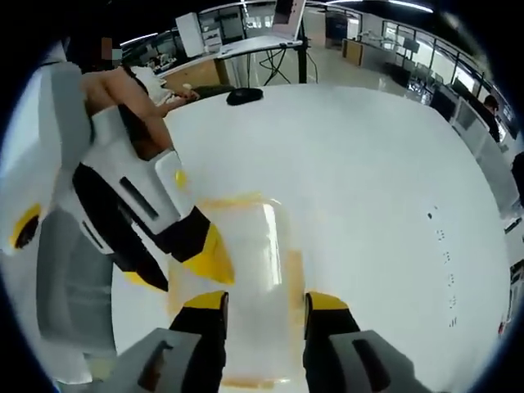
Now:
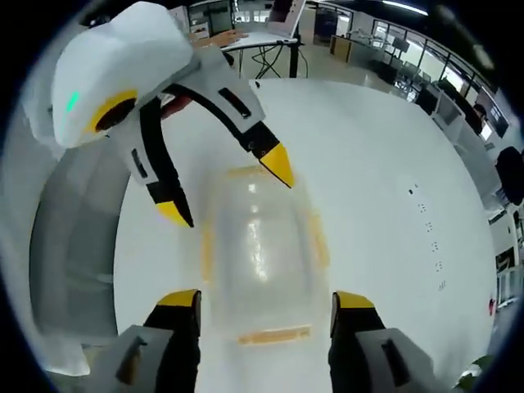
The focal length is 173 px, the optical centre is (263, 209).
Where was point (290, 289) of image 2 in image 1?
[279, 328]
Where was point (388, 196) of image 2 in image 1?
[402, 218]
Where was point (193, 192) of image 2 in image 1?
hidden
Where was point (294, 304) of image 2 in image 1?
[282, 343]
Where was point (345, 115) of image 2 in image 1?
[355, 122]
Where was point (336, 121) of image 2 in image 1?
[346, 130]
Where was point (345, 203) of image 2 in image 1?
[352, 230]
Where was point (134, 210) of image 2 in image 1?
hidden
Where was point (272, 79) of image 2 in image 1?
[280, 86]
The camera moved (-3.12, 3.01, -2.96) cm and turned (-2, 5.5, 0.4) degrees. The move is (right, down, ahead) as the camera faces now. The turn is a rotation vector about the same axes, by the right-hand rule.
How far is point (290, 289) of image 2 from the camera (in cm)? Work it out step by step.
Same point in image 1: (279, 328)
Lens distortion: too large to triangulate
Estimated depth ≈ 20.1 cm
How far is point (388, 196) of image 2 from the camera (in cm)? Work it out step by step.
Same point in image 1: (402, 218)
Lens distortion: too large to triangulate
Estimated depth ≈ 25.9 cm
